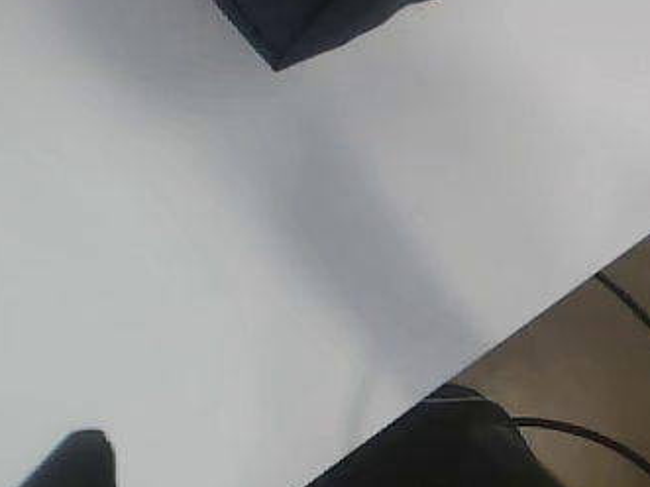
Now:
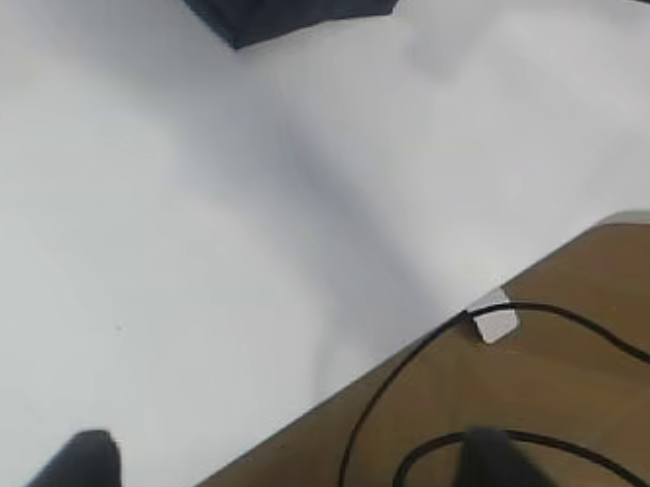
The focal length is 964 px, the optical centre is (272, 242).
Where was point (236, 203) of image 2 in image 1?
[271, 234]
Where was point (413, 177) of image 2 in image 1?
[458, 196]
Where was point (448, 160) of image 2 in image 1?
[496, 174]
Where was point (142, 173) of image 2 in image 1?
[171, 205]
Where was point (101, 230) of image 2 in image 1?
[129, 273]
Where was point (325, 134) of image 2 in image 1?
[366, 150]
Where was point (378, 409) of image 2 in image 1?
hidden
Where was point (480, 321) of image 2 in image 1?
hidden
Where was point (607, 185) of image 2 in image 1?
out of view
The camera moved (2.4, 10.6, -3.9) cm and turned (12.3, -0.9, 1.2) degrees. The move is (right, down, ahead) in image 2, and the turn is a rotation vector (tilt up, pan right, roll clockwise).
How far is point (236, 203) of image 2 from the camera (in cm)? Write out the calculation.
Match in image 1: (271, 234)
Lens distortion: small
Corrected for the turn = (271, 234) rotated by (-12.3, 0.9, -1.2) degrees = (288, 444)
Parallax in y = 444 − 203 = 241 px
Pixels from centre = 444 − 242 = 202 px
Depth = (focal length × move down − pixels from centre × move ahead) ÷ parallax = (964 × 10.6 − 202 × (-3.9)) ÷ 241 = (10218.4 − (-787.8)) ÷ 241 = 11006.2 ÷ 241 = 45.7 cm
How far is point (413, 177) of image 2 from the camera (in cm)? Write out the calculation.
Match in image 1: (458, 196)
Lens distortion: small
Corrected for the turn = (458, 196) rotated by (-12.3, 0.9, -1.2) degrees = (477, 401)
Parallax in y = 401 − 177 = 224 px
Pixels from centre = 401 − 242 = 159 px
Depth = (focal length × move down − pixels from centre × move ahead) ÷ parallax = (964 × 10.6 − 159 × (-3.9)) ÷ 224 = (10218.4 − (-620.1)) ÷ 224 = 10838.5 ÷ 224 = 48.4 cm
